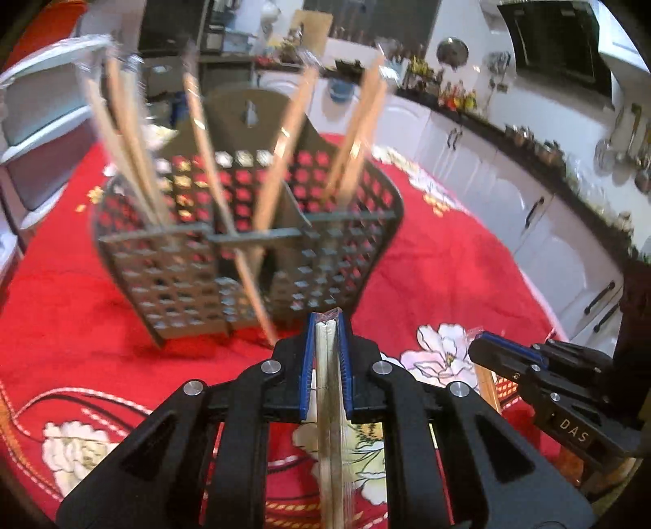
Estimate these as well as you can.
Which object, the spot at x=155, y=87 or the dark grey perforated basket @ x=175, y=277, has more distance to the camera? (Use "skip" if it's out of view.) spot at x=155, y=87
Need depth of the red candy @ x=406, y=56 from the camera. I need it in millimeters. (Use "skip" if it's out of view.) skip
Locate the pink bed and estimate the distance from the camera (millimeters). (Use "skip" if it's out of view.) skip
